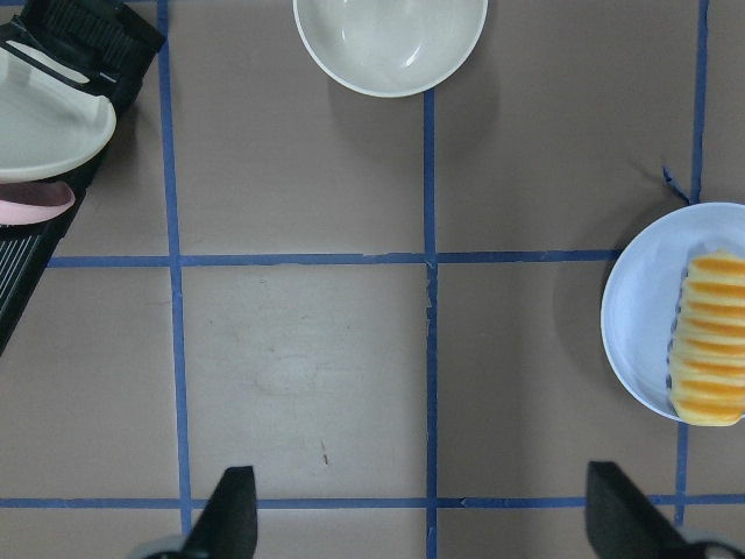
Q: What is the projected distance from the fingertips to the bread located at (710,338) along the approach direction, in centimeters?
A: 30.5 cm
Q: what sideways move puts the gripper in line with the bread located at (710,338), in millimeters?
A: right: 274 mm
